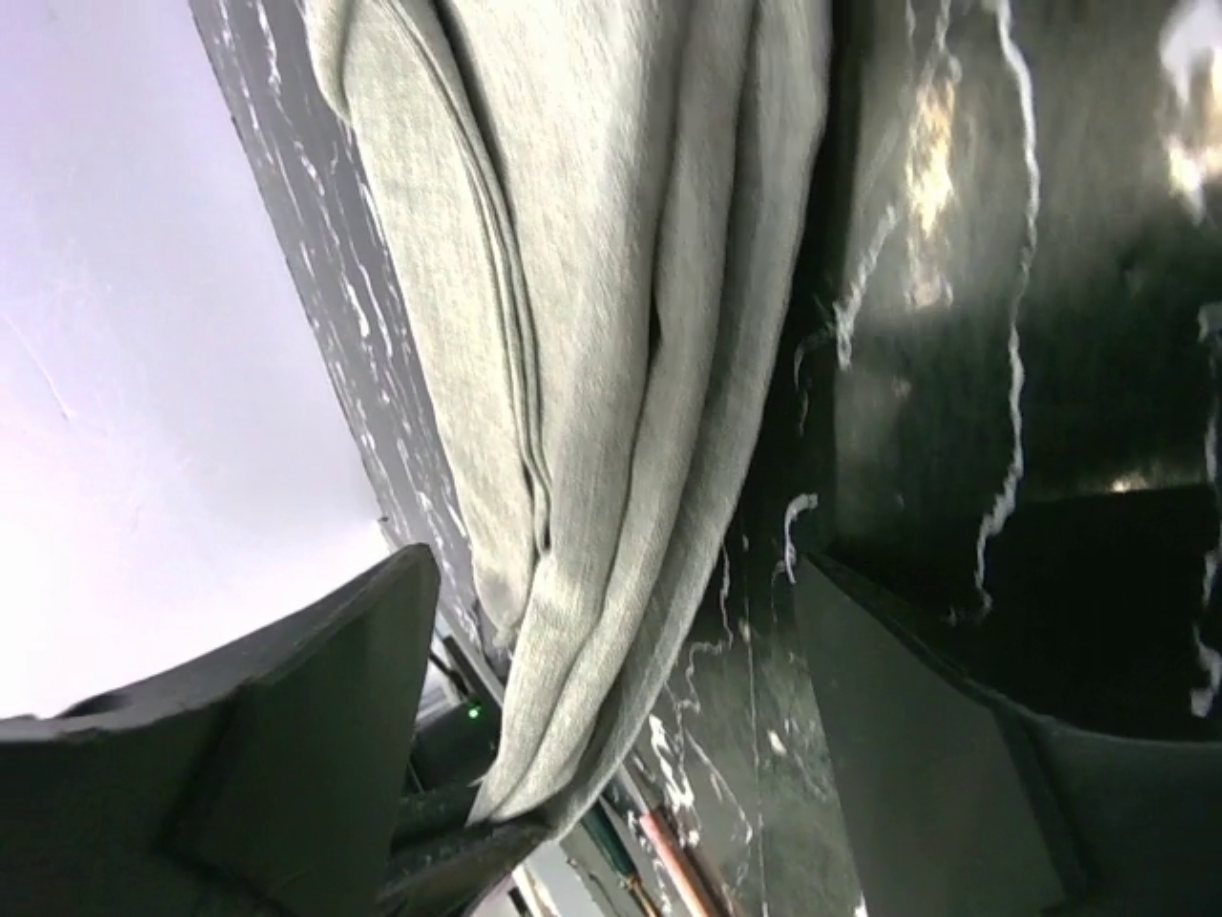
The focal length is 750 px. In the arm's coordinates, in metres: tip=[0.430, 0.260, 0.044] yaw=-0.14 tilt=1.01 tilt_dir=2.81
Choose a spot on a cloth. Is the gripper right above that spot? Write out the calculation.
Cloth: pixel (604, 421)
Where the gripper would land: (609, 564)
Offset right in the image ≈ -0.003 m
Offset up in the image ≈ 0.034 m
Image right, in the arm's axes = (cos(yaw), sin(yaw)) = (cos(-0.14), sin(-0.14)) = (0.990, -0.140)
Image up, in the arm's axes = (-sin(yaw), cos(yaw)) = (0.140, 0.990)
Move = offset right * image right + offset up * image up = -0.003 * (0.990, -0.140) + 0.034 * (0.140, 0.990) = (0.002, 0.034) m
Goal = tip + move = (0.430, 0.260) + (0.002, 0.034) = (0.432, 0.294) m
Distance to move = sqrt(0.002^2 + 0.034^2) = 0.034 m
Lined up (within 0.02 m)? 0.034 >= 0.02, so no
